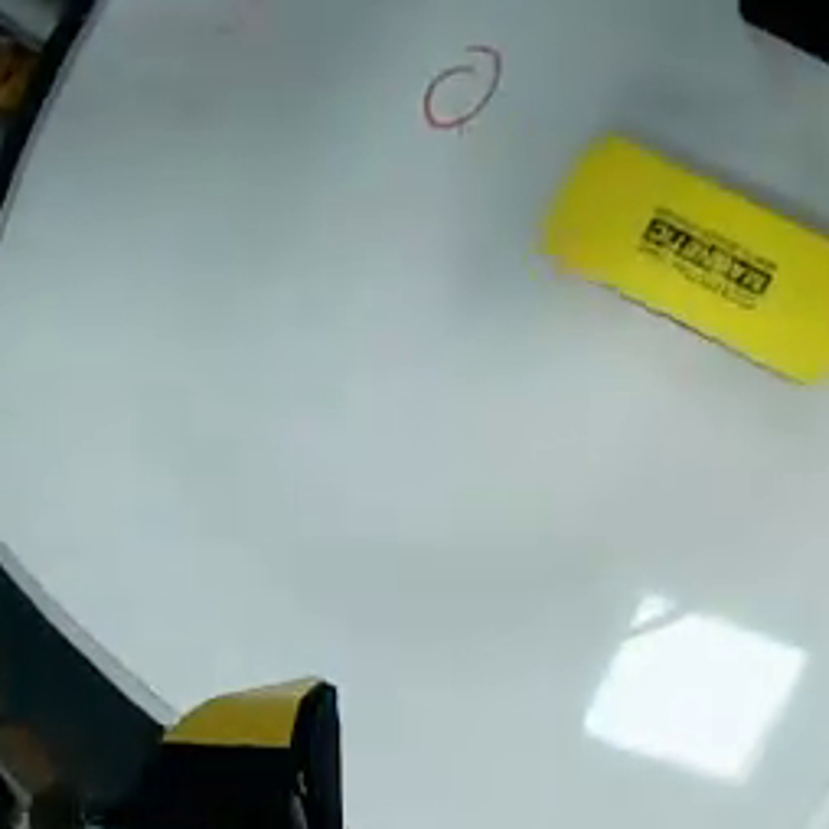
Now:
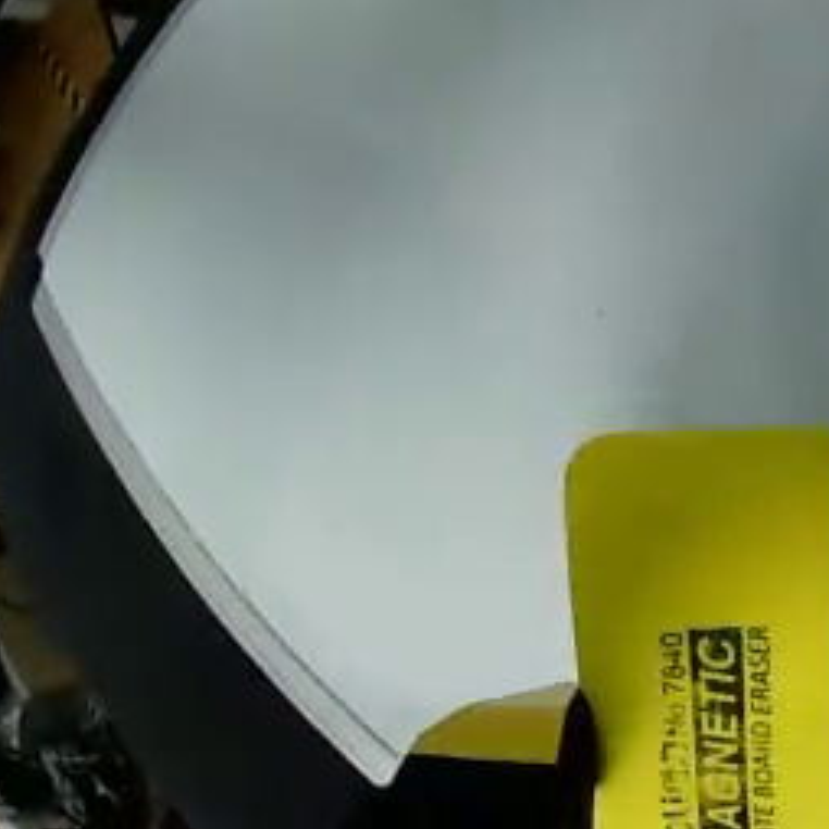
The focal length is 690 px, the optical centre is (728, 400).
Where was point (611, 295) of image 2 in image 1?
[280, 470]
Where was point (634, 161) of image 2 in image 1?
[273, 373]
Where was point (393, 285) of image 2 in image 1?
[168, 479]
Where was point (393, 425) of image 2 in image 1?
[193, 570]
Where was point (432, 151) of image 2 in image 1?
[165, 381]
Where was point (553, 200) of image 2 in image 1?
[236, 409]
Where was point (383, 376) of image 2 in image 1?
[180, 539]
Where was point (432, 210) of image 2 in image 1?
[175, 424]
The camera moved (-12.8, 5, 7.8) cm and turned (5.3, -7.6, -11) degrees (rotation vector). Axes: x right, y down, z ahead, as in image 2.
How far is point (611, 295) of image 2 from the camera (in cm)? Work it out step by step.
Match in image 1: (280, 470)
Lens distortion: too large to triangulate
Depth by eye ≈ 19.2 cm
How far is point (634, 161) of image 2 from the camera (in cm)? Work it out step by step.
Match in image 1: (273, 373)
Lens distortion: too large to triangulate
Depth by eye ≈ 19.5 cm
